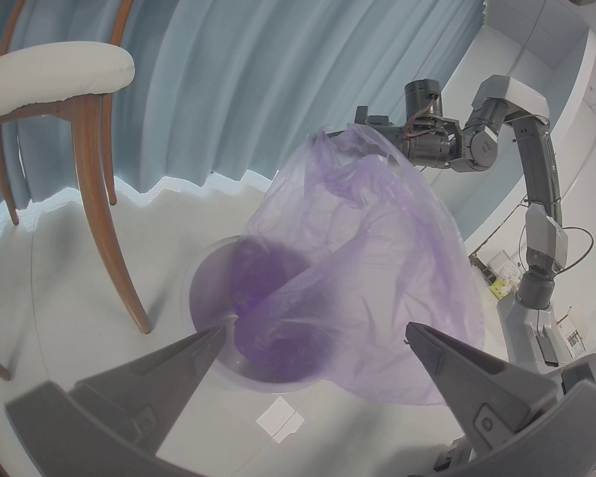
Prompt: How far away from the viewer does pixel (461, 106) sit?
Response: 1615 mm

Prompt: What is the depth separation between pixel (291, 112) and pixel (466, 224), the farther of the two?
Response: 685 mm

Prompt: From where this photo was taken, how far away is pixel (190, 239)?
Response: 540 mm

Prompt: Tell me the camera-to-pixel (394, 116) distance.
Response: 1388 mm

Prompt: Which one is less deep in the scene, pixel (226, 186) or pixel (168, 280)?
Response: Pixel (168, 280)

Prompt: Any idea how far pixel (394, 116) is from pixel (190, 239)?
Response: 1780 mm

